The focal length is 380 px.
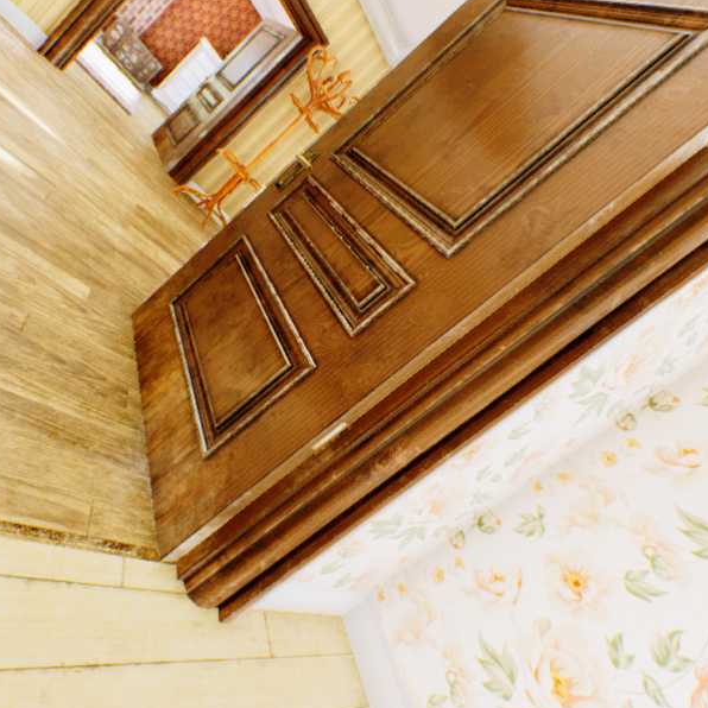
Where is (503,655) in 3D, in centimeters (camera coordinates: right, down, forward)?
(51, 104, 132)

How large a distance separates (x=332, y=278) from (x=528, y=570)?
1279 millimetres

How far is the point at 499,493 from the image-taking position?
4.97 feet

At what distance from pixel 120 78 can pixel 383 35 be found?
15.5ft

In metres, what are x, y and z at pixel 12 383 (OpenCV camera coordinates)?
(-1.02, 0.09, 1.12)

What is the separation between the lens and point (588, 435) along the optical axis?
1486 millimetres

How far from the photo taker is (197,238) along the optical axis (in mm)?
3832

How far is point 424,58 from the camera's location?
1.59 metres

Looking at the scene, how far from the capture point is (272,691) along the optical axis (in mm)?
1151

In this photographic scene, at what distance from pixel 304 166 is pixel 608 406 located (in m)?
1.51

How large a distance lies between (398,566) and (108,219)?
2.62 metres

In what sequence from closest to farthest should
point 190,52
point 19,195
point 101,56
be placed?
point 19,195 < point 101,56 < point 190,52

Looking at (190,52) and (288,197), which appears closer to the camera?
(288,197)

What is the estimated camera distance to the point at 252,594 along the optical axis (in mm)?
1148

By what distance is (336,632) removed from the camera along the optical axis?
5.15 ft

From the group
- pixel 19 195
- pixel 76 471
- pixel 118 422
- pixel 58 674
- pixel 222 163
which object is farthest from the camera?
pixel 222 163

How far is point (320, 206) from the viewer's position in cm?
152

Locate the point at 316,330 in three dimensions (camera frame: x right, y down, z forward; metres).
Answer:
(-0.12, -0.08, 1.22)

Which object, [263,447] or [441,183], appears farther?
[441,183]

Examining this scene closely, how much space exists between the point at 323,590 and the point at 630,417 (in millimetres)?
1353

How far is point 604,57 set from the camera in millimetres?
1116

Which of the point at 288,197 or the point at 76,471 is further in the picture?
the point at 288,197

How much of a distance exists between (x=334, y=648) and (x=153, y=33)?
35.9 ft
